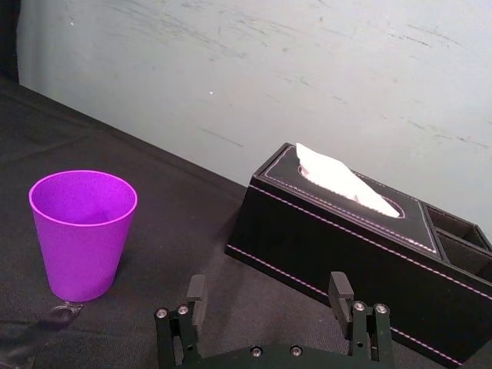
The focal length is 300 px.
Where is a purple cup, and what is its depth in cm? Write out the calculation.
Location: (82, 207)
Edge pixels: (76, 170), (105, 291)
Size in the image = √((105 − 76)² + (291 − 170)²) = 124 px
Physical size ≈ 9.3 cm
Depth = focal length × physical size / size in the image = 300 × 9.3 / 124 = 22.5 cm
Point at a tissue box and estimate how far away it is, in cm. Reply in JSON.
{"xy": [420, 261], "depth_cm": 24.3}
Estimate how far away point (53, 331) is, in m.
0.199
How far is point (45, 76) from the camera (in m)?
0.825
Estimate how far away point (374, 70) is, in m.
0.557
